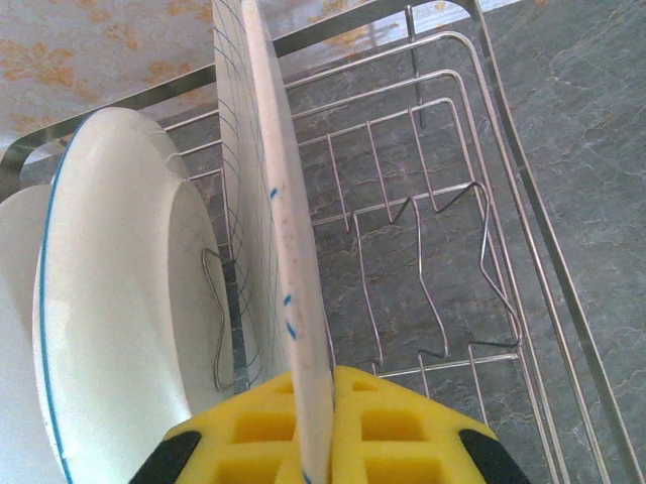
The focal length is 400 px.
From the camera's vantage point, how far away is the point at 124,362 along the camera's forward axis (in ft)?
0.377

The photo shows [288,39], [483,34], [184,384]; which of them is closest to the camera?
[184,384]

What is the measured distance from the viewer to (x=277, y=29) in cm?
28.5

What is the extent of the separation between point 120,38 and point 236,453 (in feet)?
0.995

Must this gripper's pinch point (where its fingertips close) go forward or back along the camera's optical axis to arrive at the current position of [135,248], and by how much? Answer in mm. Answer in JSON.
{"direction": "forward", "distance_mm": 35}

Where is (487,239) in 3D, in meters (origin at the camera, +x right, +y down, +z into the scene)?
(0.109, 0.001, 0.268)

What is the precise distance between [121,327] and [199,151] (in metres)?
0.255

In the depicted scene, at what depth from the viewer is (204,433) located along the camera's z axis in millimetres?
63

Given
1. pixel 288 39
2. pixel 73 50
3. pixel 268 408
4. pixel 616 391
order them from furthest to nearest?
pixel 73 50 → pixel 616 391 → pixel 288 39 → pixel 268 408

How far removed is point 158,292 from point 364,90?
0.792ft

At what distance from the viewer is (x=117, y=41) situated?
0.275 meters

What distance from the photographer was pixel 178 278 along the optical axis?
15.2 cm

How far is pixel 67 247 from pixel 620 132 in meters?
0.311

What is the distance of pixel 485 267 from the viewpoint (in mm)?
266

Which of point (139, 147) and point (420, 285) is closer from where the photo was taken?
point (139, 147)

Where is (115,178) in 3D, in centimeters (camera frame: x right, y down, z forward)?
(-7.0, -2.0, 13.1)

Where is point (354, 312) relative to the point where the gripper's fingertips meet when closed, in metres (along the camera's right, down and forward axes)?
(0.020, 0.018, 0.193)

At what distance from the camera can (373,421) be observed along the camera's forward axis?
0.231ft

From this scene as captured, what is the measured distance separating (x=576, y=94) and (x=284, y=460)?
30.4 centimetres

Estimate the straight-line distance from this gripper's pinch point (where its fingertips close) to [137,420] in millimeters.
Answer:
65

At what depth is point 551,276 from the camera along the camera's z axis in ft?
0.833

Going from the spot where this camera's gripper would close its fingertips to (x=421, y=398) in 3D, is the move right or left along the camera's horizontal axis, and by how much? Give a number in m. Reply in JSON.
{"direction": "right", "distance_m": 0.017}

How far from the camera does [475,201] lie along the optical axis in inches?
10.84

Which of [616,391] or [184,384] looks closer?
[184,384]

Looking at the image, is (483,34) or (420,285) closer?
(483,34)

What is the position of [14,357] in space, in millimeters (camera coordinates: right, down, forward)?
(-127, 48, 159)

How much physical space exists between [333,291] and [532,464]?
0.166 metres
